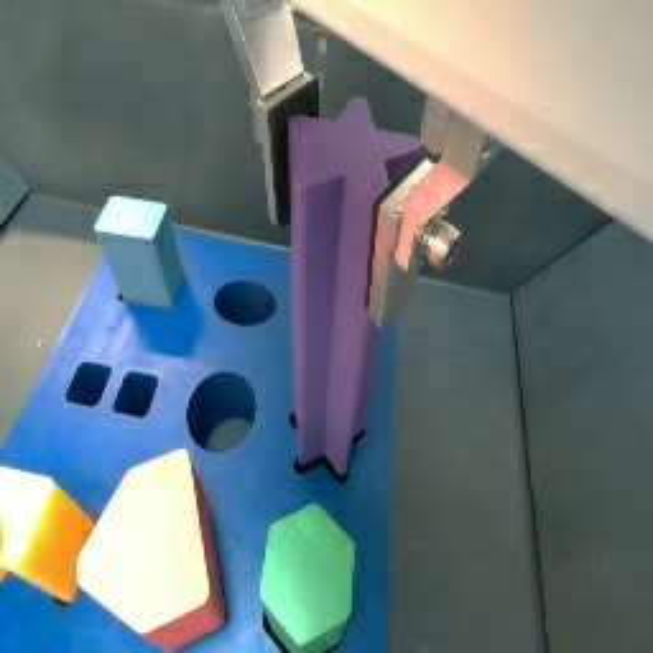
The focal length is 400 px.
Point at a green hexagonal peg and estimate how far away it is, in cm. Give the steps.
Pixel: (307, 575)
Edges: (261, 577), (353, 577)
Span in the image = 353 - 261 = 92 px
Physical span ≈ 3.7 cm
Depth = focal length × physical span / span in the image = 400 × 3.7 / 92 = 16.1 cm
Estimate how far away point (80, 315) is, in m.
0.278
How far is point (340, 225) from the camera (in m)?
0.132
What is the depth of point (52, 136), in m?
0.378
